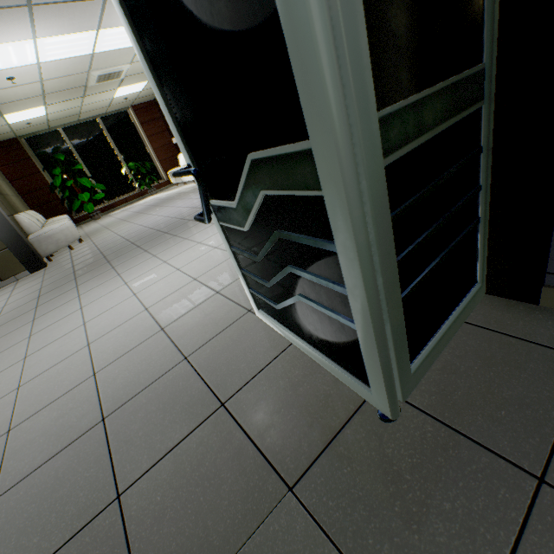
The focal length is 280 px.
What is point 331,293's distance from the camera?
91cm

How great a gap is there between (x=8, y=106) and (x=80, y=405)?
874cm

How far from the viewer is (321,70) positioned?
490 mm

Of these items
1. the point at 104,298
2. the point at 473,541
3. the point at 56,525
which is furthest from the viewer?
the point at 104,298

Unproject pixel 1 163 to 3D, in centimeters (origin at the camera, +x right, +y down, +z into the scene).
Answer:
(-926, -382, 930)

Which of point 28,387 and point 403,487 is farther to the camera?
point 28,387

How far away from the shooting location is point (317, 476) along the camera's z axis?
927 mm

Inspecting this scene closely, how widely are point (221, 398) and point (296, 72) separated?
1306mm

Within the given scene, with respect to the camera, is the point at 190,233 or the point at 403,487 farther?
the point at 190,233

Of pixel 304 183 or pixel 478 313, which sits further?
pixel 478 313

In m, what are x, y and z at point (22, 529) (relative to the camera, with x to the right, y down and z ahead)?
(-1.02, 1.01, 1.10)

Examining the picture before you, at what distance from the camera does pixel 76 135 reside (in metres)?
10.4

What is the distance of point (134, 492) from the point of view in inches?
42.6

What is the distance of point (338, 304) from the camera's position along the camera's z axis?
2.98ft

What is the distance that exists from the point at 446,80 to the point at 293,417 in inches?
49.9

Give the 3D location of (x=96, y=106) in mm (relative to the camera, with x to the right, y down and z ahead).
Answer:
(-6063, -5743, 9305)

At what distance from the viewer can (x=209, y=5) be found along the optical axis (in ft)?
2.17

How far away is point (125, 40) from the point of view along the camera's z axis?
557 cm

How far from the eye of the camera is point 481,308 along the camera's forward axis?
129cm

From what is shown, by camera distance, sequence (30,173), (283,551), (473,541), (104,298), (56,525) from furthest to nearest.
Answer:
(30,173), (104,298), (56,525), (283,551), (473,541)

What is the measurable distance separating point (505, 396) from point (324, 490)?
0.69 metres

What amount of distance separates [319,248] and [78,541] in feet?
4.42

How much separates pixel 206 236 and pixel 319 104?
11.3ft
